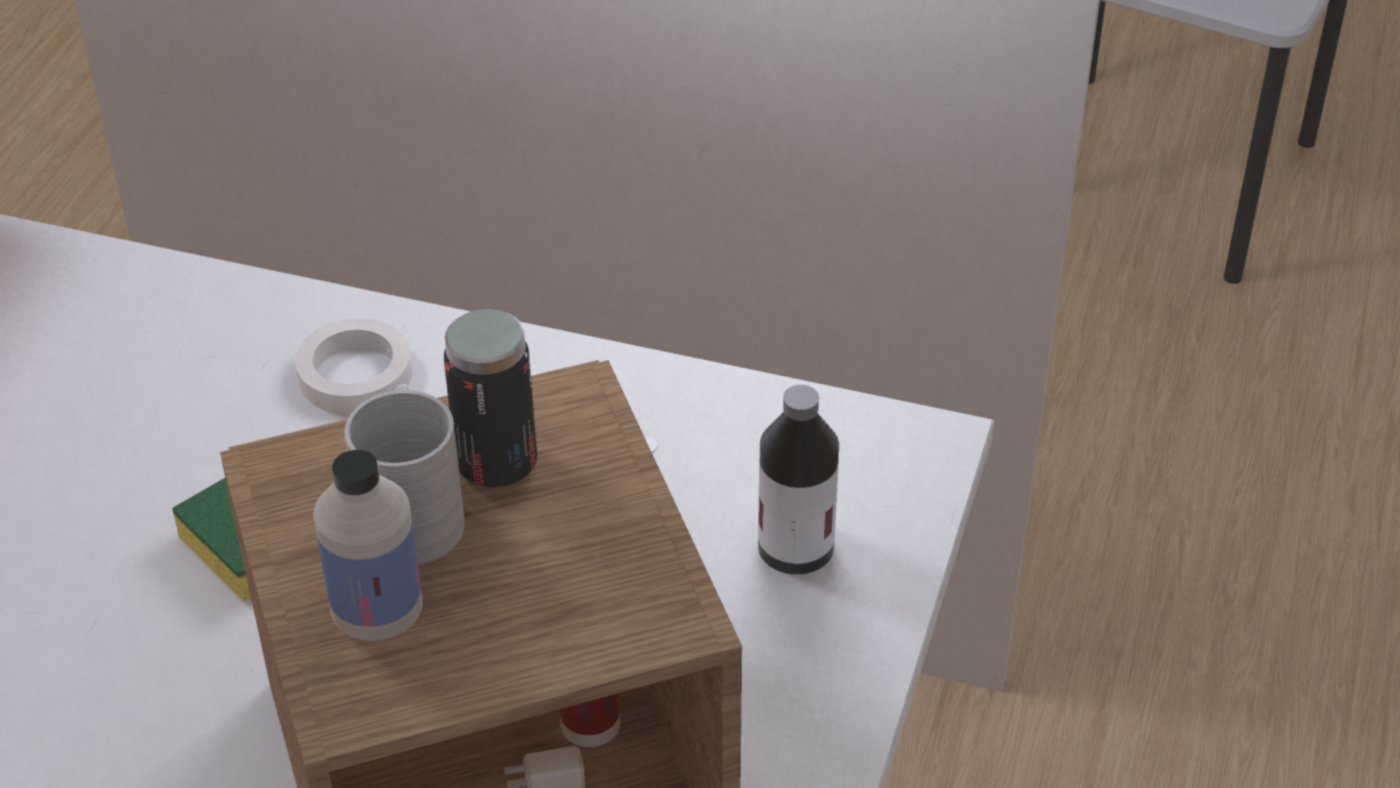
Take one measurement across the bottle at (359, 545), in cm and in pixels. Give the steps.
Physical size ≈ 6.2 cm
Edge pixels: (320, 551), (413, 538)
Size in the image = √((413 − 320)² + (551 − 538)²) = 94 px
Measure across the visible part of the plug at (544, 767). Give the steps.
Physical size ≈ 5.6 cm
Edge pixels: (514, 767), (583, 767)
Size in the image = 583 − 514 = 69 px
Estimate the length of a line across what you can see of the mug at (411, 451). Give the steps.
Physical size ≈ 11.8 cm
Edge pixels: (376, 395), (462, 533)
Size in the image = √((462 − 376)² + (533 − 395)²) = 163 px
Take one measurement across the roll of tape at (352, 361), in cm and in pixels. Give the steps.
Physical size ≈ 11.1 cm
Edge pixels: (300, 387), (404, 337)
Size in the image = √((404 − 300)² + (387 − 337)²) = 115 px
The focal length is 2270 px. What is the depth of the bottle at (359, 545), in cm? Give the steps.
Distance = focal length × physical size ÷ size in the image = 2270 × 6.2 ÷ 94 = 149.7 cm
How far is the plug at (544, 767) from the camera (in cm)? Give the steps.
Distance = focal length × physical size ÷ size in the image = 2270 × 5.6 ÷ 69 = 184.2 cm
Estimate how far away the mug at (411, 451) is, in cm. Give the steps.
Distance = focal length × physical size ÷ size in the image = 2270 × 11.8 ÷ 163 = 164.3 cm
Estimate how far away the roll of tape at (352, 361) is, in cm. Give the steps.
Distance = focal length × physical size ÷ size in the image = 2270 × 11.1 ÷ 115 = 219.1 cm
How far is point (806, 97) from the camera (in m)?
2.342
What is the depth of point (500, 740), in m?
1.836
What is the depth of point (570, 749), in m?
1.785
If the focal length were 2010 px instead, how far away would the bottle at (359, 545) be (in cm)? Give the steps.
Distance = focal length × physical size ÷ size in the image = 2010 × 6.2 ÷ 94 = 132.6 cm
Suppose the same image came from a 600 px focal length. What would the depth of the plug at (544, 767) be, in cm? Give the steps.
Distance = focal length × physical size ÷ size in the image = 600 × 5.6 ÷ 69 = 48.7 cm
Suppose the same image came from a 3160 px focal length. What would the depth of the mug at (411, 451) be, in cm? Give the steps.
Distance = focal length × physical size ÷ size in the image = 3160 × 11.8 ÷ 163 = 228.8 cm
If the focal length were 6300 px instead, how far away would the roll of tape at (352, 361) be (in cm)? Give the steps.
Distance = focal length × physical size ÷ size in the image = 6300 × 11.1 ÷ 115 = 608.1 cm
